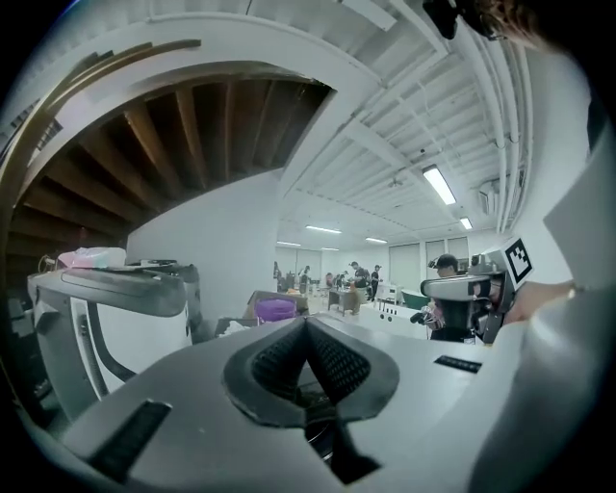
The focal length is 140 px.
Question: Compute the depth of pixel (x=244, y=287) in camera coordinates. (in metres)
Answer: 1.56 m.

Question: Estimate how far from the lens pixel (x=360, y=130) is. (in metres)
Answer: 1.11 m.

Question: From the camera's point of view, which is nearer: pixel (x=421, y=228) or pixel (x=389, y=324)?
Answer: Pixel (x=389, y=324).

Question: What's the spatial distance between pixel (x=334, y=254) and pixel (x=389, y=324)? (in metres)
Answer: 3.80 m.

Question: What distance is pixel (x=334, y=254) from the camera at? (in metres)
Answer: 6.09 m.

